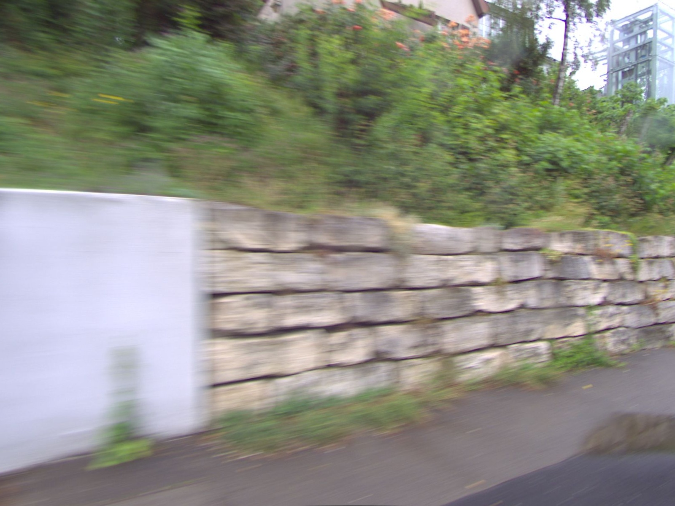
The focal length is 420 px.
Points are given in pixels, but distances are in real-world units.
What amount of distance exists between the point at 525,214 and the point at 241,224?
171 inches

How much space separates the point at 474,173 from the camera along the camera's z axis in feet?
19.8

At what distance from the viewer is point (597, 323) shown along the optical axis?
5394 millimetres

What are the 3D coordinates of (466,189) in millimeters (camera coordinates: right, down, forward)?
(1874, -890, 5970)

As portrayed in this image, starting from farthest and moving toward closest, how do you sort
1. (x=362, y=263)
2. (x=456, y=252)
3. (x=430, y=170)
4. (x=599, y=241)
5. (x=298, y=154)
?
1. (x=599, y=241)
2. (x=430, y=170)
3. (x=298, y=154)
4. (x=456, y=252)
5. (x=362, y=263)

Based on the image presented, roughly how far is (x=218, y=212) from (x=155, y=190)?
452 mm

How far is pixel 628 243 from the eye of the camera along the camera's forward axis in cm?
616

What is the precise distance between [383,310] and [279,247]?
1.16m

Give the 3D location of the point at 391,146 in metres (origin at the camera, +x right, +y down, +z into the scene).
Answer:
(0.67, -1.27, 5.16)

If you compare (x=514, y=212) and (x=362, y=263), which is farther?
(x=514, y=212)

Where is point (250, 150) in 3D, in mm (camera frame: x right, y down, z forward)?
(-939, -1065, 4561)

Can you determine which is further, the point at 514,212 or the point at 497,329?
the point at 514,212

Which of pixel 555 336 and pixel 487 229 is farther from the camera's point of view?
pixel 555 336

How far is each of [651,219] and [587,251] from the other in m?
2.55

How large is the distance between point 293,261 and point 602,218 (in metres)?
5.93

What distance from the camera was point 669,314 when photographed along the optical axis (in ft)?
21.4

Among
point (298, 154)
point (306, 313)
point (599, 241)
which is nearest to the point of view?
point (306, 313)

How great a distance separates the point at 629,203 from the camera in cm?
696

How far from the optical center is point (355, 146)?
5156mm

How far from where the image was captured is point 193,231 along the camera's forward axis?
301 centimetres

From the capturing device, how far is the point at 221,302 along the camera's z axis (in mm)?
3109

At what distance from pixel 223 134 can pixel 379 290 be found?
92.5 inches

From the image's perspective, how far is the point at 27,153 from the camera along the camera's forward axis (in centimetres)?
321
